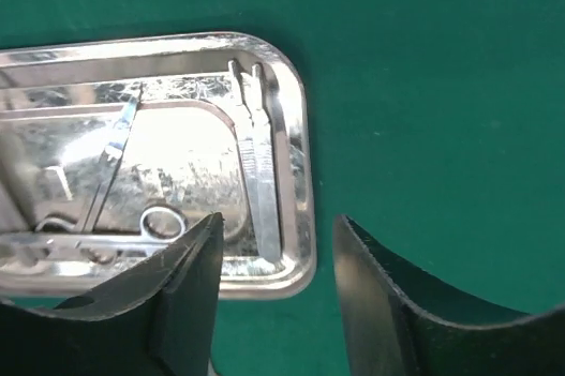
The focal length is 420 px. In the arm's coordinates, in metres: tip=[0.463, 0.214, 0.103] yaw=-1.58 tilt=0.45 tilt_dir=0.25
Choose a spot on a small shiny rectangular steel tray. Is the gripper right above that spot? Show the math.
Small shiny rectangular steel tray: pixel (204, 151)
Spot straight below the gripper: (297, 143)
Gap right in the image: about -0.051 m
Gap up in the image: about -0.007 m
Image right, in the arm's axes = (cos(yaw), sin(yaw)) = (cos(-1.58), sin(-1.58)) = (-0.009, -1.000)
Image up, in the arm's axes = (-sin(yaw), cos(yaw)) = (1.000, -0.009)
Move = gap right * image right + gap up * image up = -0.051 * (-0.009, -1.000) + (-0.007) * (1.000, -0.009) = (-0.007, 0.051) m
Target = tip + move = (0.463, 0.214) + (-0.007, 0.051) = (0.456, 0.265) m
Length of the move = sqrt((-0.007)^2 + 0.051^2) = 0.051 m
Lined up (within 0.02 m)? 0.051 >= 0.02, so no
